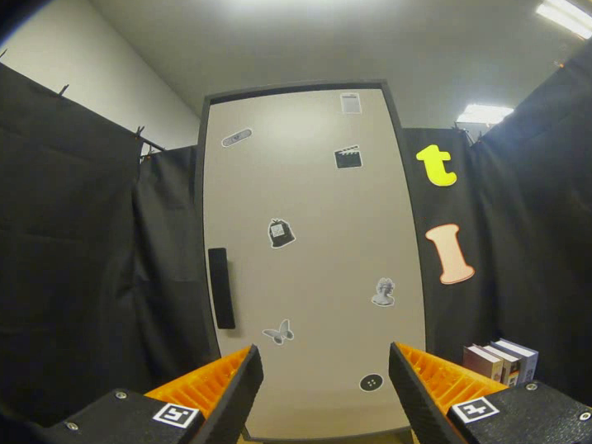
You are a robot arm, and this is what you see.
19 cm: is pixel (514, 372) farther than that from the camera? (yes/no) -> Yes
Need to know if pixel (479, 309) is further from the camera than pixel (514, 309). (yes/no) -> Yes
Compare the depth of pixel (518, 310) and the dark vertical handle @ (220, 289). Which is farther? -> Pixel (518, 310)
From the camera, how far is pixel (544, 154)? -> 90.3 cm
